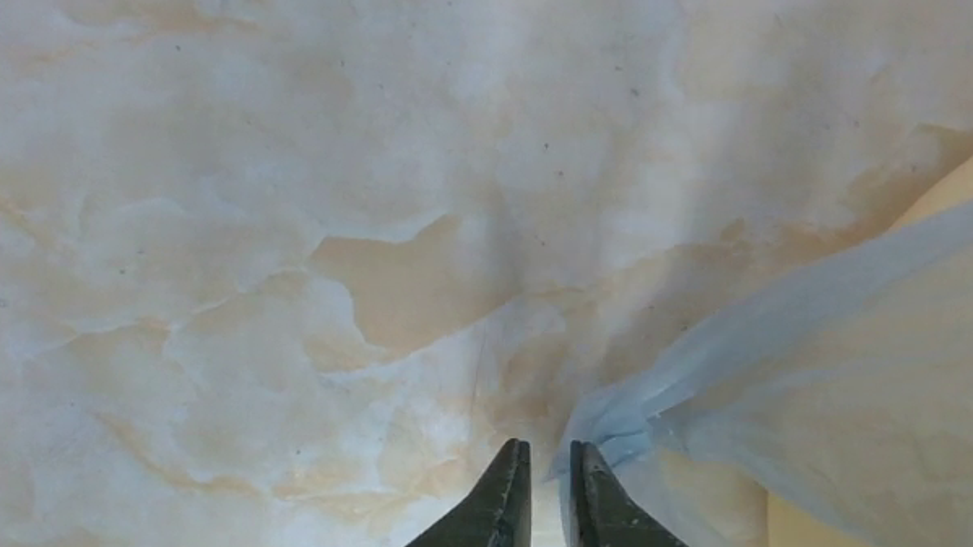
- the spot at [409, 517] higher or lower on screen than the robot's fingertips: lower
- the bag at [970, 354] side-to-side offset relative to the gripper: right: 11.5 cm
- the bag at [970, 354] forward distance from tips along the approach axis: 4.5 cm
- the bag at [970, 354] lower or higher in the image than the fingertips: higher
